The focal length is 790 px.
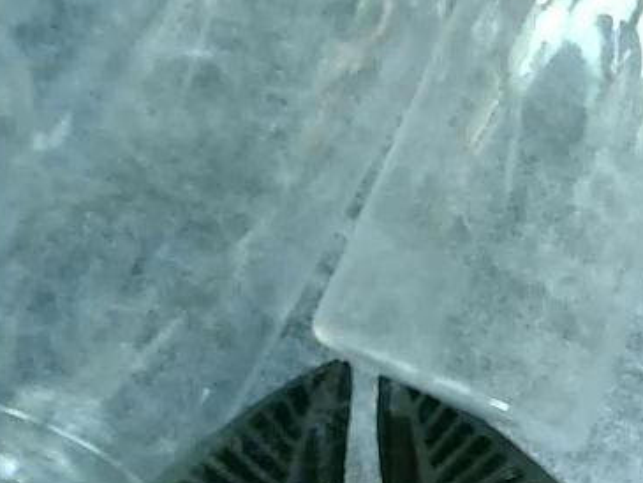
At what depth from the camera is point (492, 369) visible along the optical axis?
132 mm

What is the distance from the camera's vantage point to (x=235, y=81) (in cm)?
13.3

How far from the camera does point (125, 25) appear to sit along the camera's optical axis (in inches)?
5.22

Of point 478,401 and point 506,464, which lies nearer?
point 506,464

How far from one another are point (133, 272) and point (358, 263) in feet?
0.116

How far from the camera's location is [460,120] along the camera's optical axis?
0.440 ft

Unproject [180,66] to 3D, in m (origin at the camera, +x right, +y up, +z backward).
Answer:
(-0.023, 0.028, -0.133)

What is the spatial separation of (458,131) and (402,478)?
58mm

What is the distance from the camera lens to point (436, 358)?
0.131 meters

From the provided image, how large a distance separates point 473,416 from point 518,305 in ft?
0.095

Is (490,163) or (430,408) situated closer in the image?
(430,408)

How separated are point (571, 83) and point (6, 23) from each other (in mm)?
93

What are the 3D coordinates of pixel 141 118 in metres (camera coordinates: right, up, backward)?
(-0.028, 0.020, -0.132)

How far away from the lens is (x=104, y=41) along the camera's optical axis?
13.2 centimetres

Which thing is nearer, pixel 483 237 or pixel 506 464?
pixel 506 464

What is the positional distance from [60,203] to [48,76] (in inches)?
0.79

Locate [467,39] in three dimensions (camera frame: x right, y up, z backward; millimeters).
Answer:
(25, 35, -135)

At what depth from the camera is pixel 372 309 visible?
0.131 metres

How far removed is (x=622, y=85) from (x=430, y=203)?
0.135ft

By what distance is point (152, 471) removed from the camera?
12.8 cm

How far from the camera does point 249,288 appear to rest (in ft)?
0.428
